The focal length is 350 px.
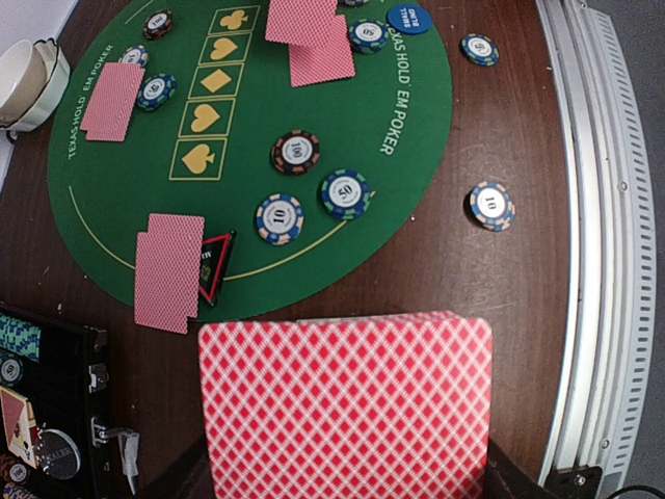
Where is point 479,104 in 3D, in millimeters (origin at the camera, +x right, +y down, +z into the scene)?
(137, -154, 306)

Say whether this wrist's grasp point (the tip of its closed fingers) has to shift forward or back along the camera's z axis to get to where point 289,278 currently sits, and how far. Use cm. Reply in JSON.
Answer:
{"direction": "forward", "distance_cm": 20.0}

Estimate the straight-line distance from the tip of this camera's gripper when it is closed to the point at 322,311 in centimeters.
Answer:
19.9

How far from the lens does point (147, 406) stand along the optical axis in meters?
0.287

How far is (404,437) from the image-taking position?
0.218ft

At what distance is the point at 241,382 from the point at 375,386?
28 millimetres

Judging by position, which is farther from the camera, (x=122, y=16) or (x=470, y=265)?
(x=122, y=16)

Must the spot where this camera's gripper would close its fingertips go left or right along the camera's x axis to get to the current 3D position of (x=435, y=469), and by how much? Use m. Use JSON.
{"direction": "right", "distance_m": 0.020}

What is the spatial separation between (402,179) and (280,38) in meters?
0.178

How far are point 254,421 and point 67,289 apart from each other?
1.208 ft

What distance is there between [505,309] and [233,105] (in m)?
0.321

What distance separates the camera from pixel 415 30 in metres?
0.311

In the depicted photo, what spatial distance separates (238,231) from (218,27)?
24.9 cm

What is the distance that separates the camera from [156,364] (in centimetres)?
29.1

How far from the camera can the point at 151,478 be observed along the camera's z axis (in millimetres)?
278

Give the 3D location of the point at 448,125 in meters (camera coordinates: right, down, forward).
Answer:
(0.100, -0.127, 0.302)

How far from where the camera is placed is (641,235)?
28.3 centimetres

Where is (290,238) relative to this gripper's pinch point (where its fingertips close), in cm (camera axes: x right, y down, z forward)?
(-4.4, -7.1, 19.4)

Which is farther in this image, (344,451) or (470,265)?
(470,265)

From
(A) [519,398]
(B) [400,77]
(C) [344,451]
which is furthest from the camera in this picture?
(B) [400,77]

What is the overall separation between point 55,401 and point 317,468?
372 mm

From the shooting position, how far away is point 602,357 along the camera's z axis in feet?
0.899

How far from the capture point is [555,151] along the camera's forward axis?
29.8 centimetres

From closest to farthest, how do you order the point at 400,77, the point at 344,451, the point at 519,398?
the point at 344,451, the point at 519,398, the point at 400,77

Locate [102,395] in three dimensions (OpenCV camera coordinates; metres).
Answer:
(-0.234, 0.132, 0.269)

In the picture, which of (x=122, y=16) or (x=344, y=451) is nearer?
(x=344, y=451)

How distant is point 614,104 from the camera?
299 millimetres
